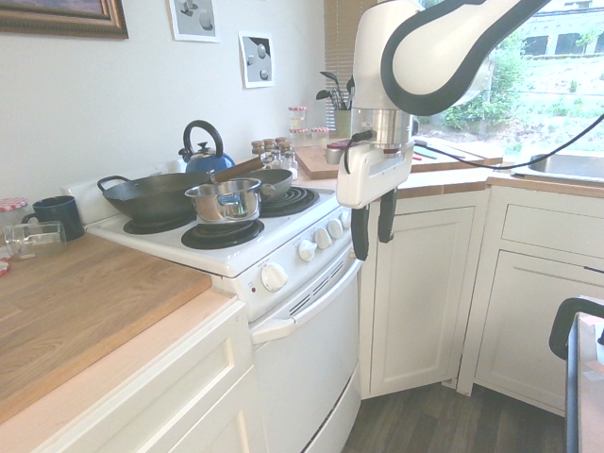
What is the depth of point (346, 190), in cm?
50.2
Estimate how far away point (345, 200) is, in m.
0.508
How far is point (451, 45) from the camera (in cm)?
36.5
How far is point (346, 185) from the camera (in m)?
0.501
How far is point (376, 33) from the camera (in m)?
0.476
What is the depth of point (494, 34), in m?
0.353
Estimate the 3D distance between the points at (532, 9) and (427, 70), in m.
0.099
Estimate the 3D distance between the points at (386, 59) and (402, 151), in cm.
21.7
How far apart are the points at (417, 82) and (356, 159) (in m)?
0.130
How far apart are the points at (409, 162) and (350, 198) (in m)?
0.186
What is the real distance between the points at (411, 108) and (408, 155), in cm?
21.5
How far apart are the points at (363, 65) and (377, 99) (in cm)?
4.7
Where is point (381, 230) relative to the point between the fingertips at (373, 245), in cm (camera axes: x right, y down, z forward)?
2.0, -2.5, 2.7
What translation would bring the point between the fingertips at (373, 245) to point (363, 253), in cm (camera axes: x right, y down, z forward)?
-2.3, 1.0, -4.3
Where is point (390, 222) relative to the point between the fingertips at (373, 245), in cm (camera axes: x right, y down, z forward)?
3.1, -4.0, 1.3
